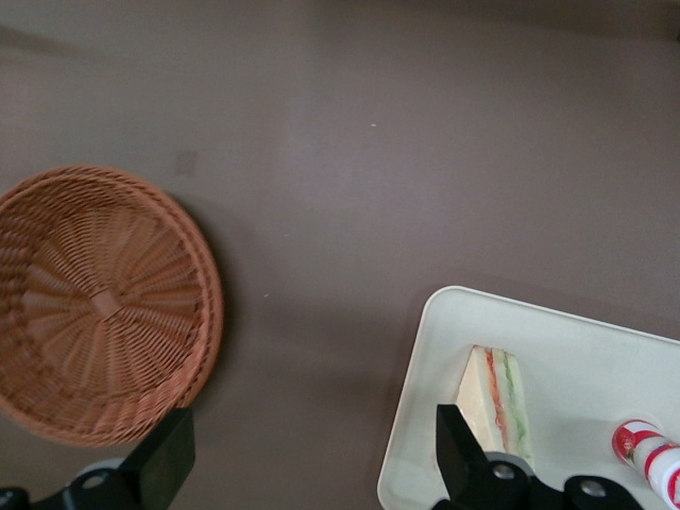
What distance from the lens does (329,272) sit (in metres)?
0.46

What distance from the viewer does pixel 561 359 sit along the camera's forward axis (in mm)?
437

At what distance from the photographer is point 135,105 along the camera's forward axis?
0.47 metres

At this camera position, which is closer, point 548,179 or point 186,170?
point 548,179

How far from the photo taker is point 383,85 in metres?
0.45

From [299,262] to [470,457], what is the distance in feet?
1.19

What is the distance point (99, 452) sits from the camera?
48.8 cm

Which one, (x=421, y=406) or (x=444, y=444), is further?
(x=421, y=406)

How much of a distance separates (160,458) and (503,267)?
1.297ft

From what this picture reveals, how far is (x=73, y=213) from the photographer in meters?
0.47

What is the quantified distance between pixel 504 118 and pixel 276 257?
288 mm

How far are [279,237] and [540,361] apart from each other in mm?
313

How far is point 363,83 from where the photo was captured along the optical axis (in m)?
0.45

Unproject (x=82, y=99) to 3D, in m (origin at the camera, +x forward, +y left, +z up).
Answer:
(0.477, 0.304, 0.189)

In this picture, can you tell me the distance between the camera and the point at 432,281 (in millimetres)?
448

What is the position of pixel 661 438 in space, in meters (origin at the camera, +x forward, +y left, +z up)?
(0.392, -0.304, -0.169)

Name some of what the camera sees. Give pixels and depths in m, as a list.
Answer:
- basket [101,303]: 0.467 m
- sandwich [495,410]: 0.387 m
